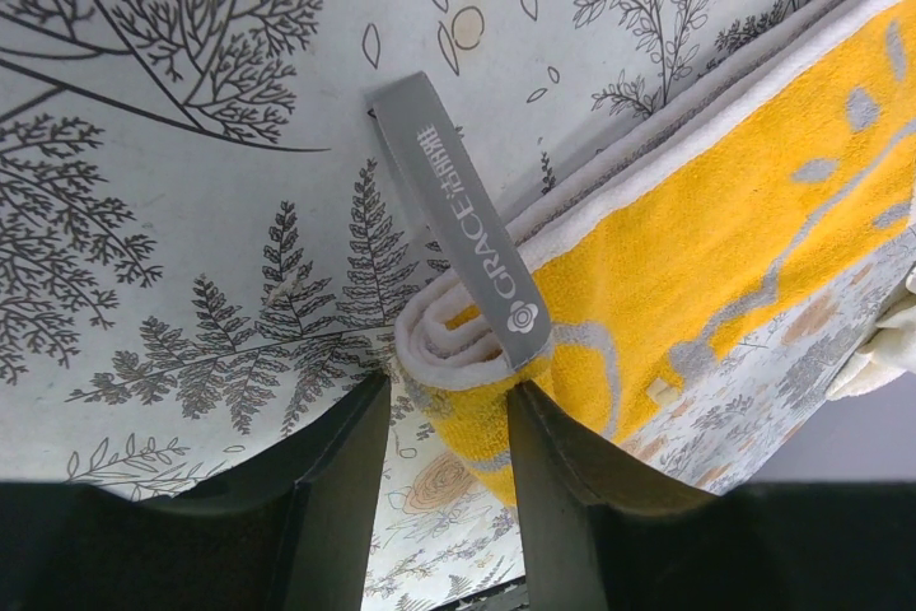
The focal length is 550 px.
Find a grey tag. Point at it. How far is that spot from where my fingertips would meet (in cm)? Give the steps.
Where the fingertips would meet: at (445, 382), depth ≈ 14.9 cm
Grey tag: at (428, 152), depth ≈ 10.5 cm
Forward = object depth - fingertip depth = 10.5 - 14.9 = -4.4 cm
Right of the fingertips ≈ -0.3 cm
Down from the fingertips ≈ -5.0 cm
Total distance = sqrt(forward^2 + right^2 + down^2) = sqrt((-4.4)^2 + (-0.3)^2 + (-5.0)^2) = 6.7 cm
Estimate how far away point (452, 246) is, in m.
0.11
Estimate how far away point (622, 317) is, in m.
0.17
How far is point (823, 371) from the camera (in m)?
0.53
